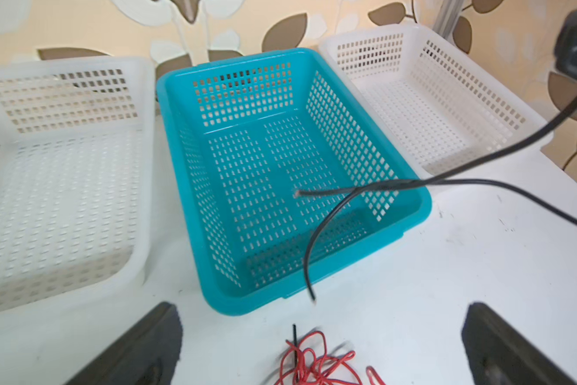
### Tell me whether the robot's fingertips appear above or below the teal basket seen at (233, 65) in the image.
Below.

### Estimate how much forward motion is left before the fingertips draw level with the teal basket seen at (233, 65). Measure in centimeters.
Around 41.4 cm.

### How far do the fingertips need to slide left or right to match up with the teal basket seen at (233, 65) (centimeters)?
Left: 14.3 cm.

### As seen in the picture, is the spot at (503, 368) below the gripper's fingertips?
Yes.

